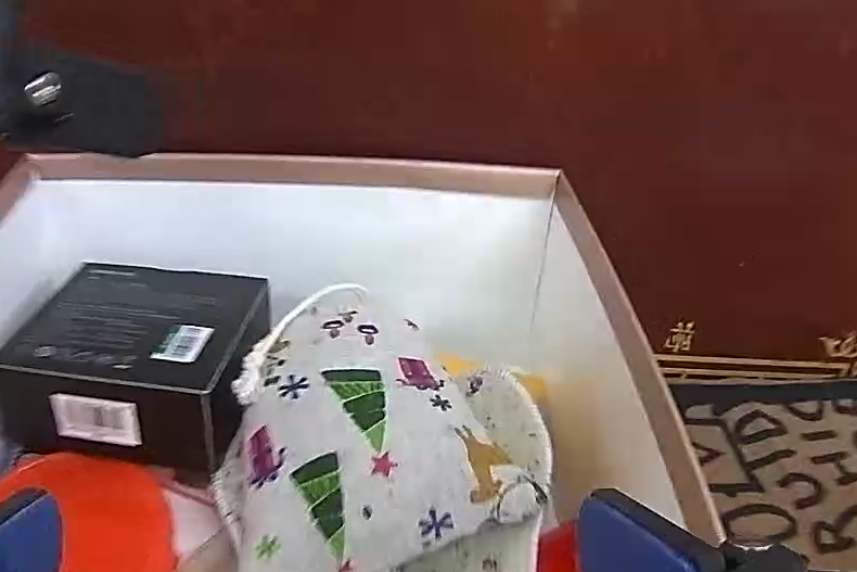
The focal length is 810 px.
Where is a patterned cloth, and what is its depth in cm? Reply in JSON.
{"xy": [813, 466], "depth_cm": 36.7}
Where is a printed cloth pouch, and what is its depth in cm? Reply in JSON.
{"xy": [378, 454], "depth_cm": 27.9}
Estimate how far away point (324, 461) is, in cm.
28.3
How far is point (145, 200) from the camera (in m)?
0.392
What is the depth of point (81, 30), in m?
0.362
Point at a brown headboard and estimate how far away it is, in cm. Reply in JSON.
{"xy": [627, 118], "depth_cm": 37.4}
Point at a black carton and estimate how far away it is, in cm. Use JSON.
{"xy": [140, 357], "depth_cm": 33.6}
